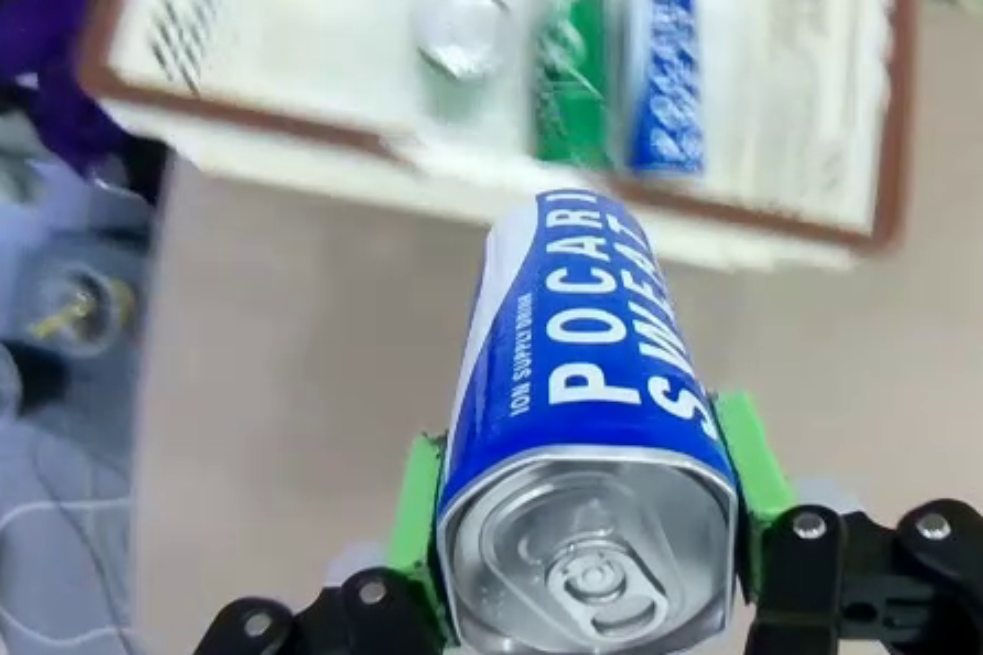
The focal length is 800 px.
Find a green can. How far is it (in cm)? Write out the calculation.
Pixel: (576, 38)
Opposite edges: (536, 69), (611, 69)
Size in pixels = 611 - 536 = 75 px
True size ≈ 5.0 cm
Distance = focal length · true size / size in pixels = 800 · 5.0 / 75 = 53.3 cm
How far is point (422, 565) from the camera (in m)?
0.114
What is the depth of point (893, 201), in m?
0.381
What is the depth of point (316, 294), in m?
0.497
